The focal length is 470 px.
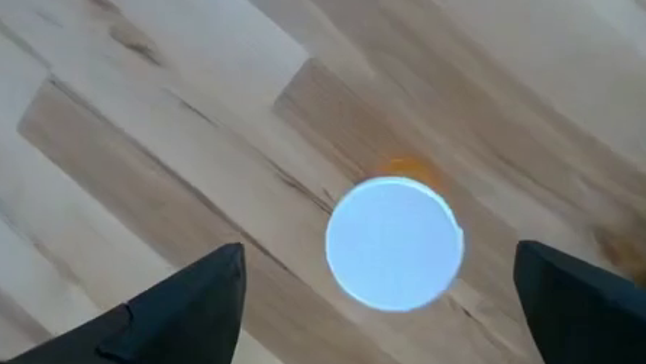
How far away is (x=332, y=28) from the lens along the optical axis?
0.683 feet

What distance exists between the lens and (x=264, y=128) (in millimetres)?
225

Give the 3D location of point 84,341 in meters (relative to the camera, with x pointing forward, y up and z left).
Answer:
(0.063, -0.021, 0.031)

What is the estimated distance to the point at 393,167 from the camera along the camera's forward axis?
0.215 metres

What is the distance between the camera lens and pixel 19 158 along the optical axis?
0.847 ft

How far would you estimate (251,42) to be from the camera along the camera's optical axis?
218 mm

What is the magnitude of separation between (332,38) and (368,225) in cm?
9.7

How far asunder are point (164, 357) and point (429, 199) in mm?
99

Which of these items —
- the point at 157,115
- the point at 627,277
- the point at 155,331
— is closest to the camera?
the point at 155,331

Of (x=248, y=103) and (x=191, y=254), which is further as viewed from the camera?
(x=191, y=254)

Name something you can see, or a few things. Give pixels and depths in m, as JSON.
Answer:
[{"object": "orange bottle", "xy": [394, 241], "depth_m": 0.152}]

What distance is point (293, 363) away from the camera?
0.247 metres

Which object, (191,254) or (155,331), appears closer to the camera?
(155,331)

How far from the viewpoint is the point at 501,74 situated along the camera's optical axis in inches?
7.72

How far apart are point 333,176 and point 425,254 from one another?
80 mm

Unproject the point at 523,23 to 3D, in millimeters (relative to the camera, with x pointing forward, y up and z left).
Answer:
(190, 66, -83)

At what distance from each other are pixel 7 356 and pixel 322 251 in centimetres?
21.1

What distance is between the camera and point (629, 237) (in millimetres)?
198
